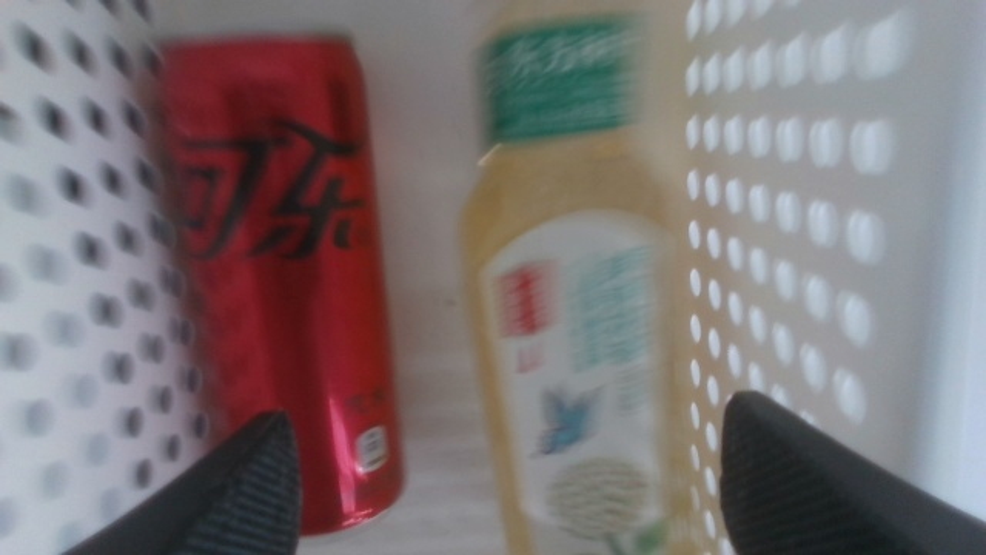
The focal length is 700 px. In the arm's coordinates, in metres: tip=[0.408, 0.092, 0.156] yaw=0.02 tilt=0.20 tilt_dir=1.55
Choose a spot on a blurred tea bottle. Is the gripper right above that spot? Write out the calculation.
Blurred tea bottle: at (576, 295)
Spot straight below the gripper: (506, 341)
Offset right in the image ≈ 0.020 m
Offset up in the image ≈ 0.014 m
Image right, in the arm's axes = (cos(yaw), sin(yaw)) = (cos(0.02), sin(0.02)) = (1.000, 0.020)
Image up, in the arm's axes = (-sin(yaw), cos(yaw)) = (-0.020, 1.000)
Move = offset right × image right + offset up × image up = 0.020 × (1.000, 0.020) + 0.014 × (-0.020, 1.000) = (0.020, 0.014) m
Target = tip + move = (0.408, 0.092) + (0.020, 0.014) = (0.428, 0.106) m
Distance to move = √(0.020² + 0.014²) = 0.024 m
Lined up (within 0.02 m)? 0.024 ≥ 0.02, so no
